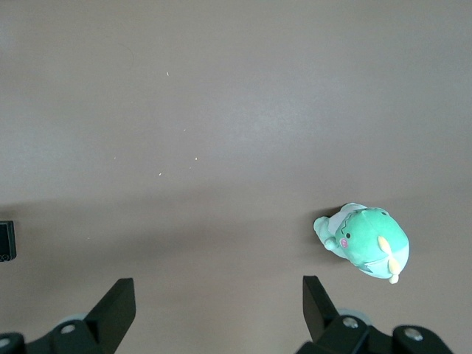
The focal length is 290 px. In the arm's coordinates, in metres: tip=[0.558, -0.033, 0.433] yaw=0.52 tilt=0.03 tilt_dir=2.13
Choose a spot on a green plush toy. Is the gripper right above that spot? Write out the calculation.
Green plush toy: pixel (361, 234)
Going straight down, the gripper lands at: (230, 189)
Offset right in the image ≈ 0.201 m
Offset up in the image ≈ -0.051 m
Image right, in the arm's axes = (cos(yaw), sin(yaw)) = (cos(0.52), sin(0.52)) = (0.868, 0.497)
Image up, in the arm's axes = (-sin(yaw), cos(yaw)) = (-0.497, 0.868)
Move = offset right × image right + offset up × image up = 0.201 × (0.868, 0.497) + (-0.051) × (-0.497, 0.868) = (0.200, 0.056) m
Target = tip + move = (0.558, -0.033) + (0.200, 0.056) = (0.758, 0.023) m
Length of the move = √(0.200² + 0.056²) = 0.208 m
Lined up (within 0.02 m)? 0.208 ≥ 0.02, so no
